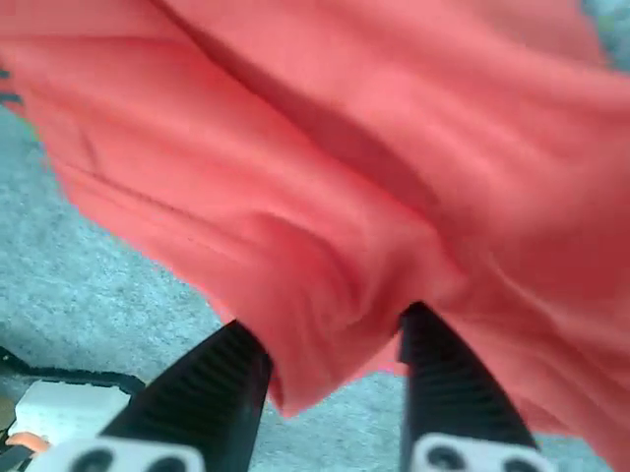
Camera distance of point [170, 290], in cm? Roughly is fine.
Estimated at 17cm.
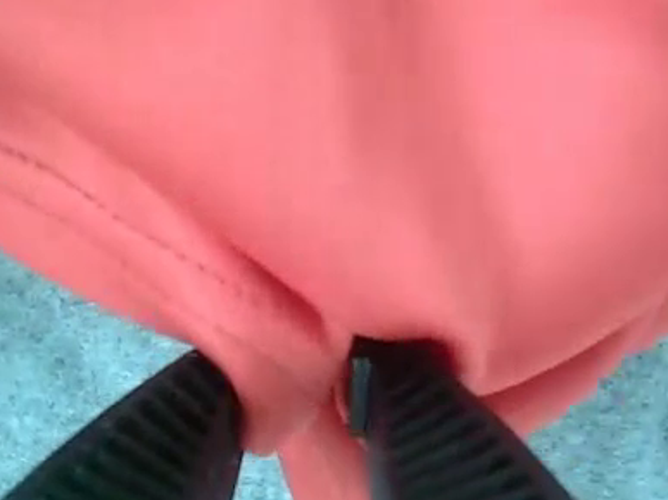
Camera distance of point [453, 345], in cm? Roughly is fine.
Estimated at 14cm.
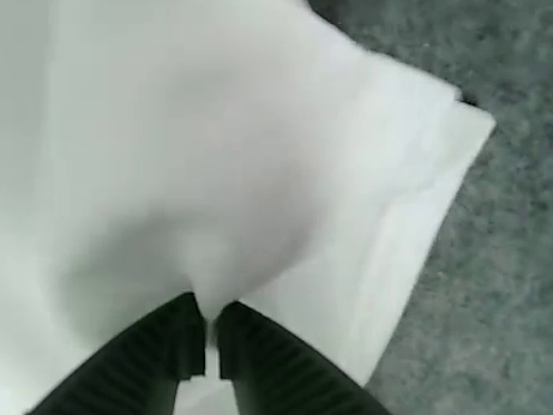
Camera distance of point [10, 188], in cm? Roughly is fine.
Estimated at 15cm.
